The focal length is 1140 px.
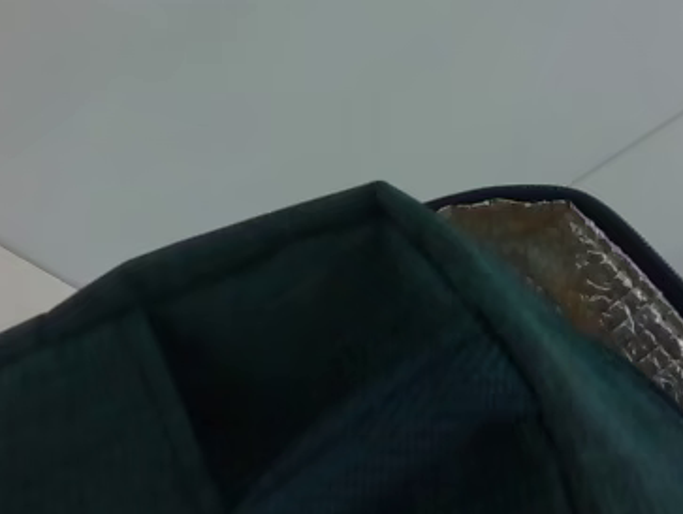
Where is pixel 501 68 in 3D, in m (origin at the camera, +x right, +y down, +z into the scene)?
(0.079, -0.094, 0.566)

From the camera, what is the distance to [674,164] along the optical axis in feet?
2.433

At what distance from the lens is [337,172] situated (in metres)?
0.576

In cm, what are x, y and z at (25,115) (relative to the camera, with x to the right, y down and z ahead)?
(-12.4, -5.6, 44.6)

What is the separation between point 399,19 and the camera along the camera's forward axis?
50.0 cm

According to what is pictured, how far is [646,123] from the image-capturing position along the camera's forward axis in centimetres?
68.0

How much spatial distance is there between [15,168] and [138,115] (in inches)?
2.13

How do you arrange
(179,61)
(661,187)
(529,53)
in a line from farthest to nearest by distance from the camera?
(661,187), (529,53), (179,61)

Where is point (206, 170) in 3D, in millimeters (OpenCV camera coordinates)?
(-63, -40, 526)

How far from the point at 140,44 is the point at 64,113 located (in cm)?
4.3

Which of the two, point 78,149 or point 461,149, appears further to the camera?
point 461,149

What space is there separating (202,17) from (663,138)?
1.180 feet

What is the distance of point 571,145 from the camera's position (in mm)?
660

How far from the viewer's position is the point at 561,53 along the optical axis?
0.579m

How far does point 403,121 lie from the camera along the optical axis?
22.22 inches

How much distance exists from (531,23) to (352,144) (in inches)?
4.08

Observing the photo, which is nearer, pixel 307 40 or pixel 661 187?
pixel 307 40

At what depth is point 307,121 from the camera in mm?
530

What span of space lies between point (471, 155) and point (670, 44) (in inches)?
4.83

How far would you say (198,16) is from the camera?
0.445m

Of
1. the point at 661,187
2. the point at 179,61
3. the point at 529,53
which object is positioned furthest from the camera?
the point at 661,187

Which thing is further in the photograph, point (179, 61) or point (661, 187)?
point (661, 187)

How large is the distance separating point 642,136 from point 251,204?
10.31 inches
